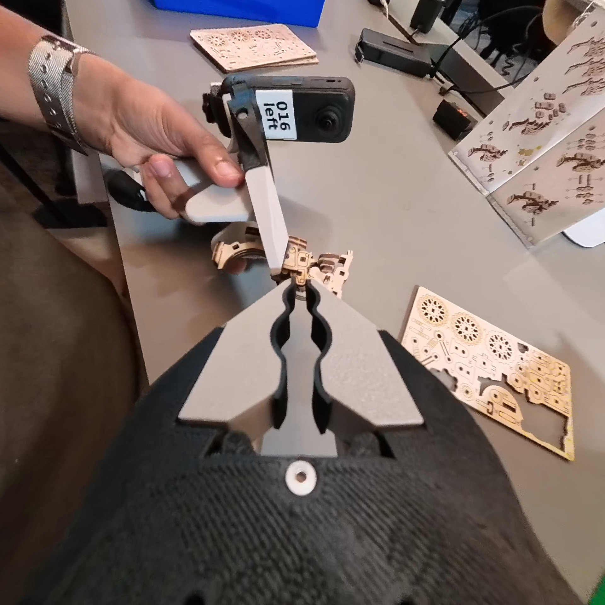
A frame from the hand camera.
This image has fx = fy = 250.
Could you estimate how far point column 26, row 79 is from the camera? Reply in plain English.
Seen from the camera, point column 26, row 79 lies at a depth of 17.6 cm.
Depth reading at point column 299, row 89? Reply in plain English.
The estimated depth of point column 299, row 89 from the camera is 20.1 cm.
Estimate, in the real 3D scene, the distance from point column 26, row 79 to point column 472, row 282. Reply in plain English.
From point column 26, row 79 to point column 472, row 282 it is 41.2 cm.
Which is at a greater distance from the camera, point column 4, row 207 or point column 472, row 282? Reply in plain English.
Of point column 4, row 207 and point column 472, row 282, the one farther from the camera is point column 472, row 282.
